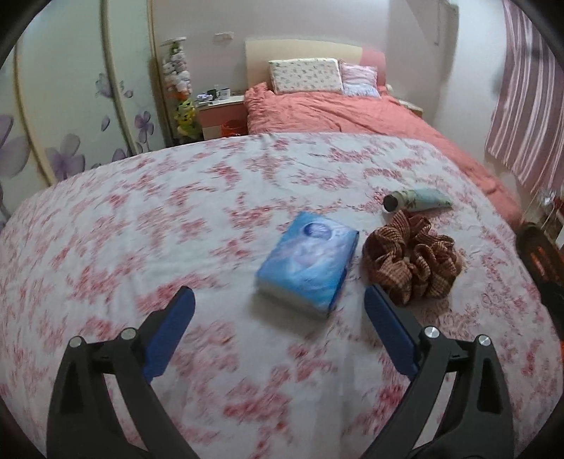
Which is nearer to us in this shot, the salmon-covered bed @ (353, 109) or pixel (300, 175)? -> Pixel (300, 175)
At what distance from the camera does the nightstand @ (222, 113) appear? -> Approximately 1618 mm
